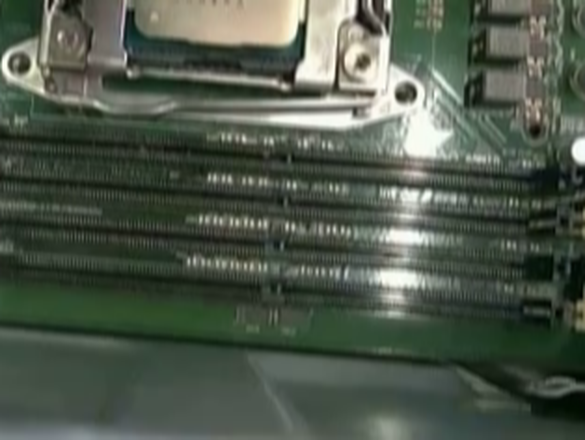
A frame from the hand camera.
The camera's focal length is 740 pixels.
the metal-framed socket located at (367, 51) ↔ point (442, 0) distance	2.6 centimetres.
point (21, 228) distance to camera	17.2 centimetres.
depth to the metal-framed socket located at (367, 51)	18.3 centimetres.
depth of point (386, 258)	18.4 centimetres.
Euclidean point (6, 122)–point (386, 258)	9.9 centimetres.
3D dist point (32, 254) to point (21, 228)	0.7 centimetres.
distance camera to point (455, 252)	18.6 centimetres.
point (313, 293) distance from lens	18.1 centimetres.
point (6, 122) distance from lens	17.6 centimetres.
